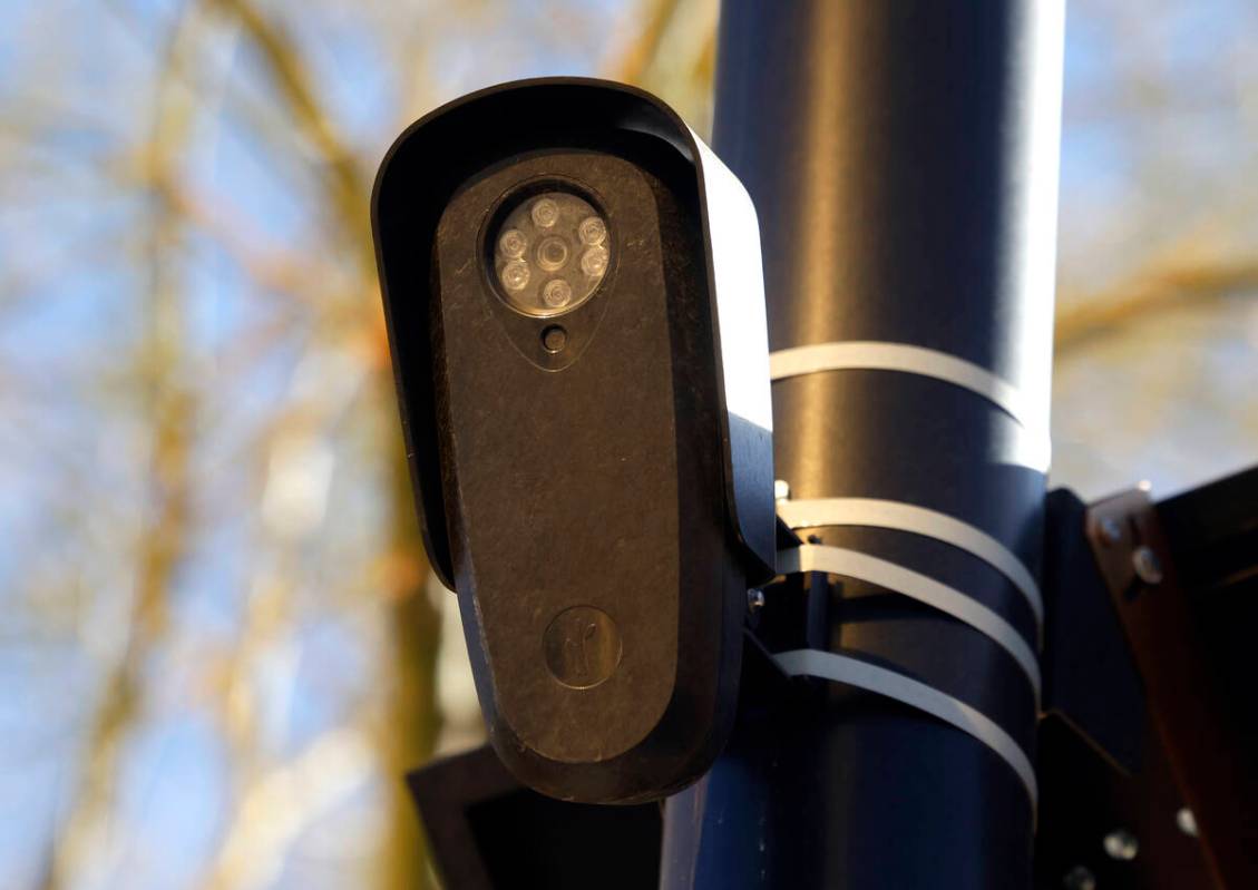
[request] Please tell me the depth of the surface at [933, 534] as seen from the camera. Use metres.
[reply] 0.858 metres.
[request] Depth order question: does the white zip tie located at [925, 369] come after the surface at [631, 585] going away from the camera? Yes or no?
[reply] Yes.
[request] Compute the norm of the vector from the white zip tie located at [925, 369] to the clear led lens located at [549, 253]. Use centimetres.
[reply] 15.6 centimetres.
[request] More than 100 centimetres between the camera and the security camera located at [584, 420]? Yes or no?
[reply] No.
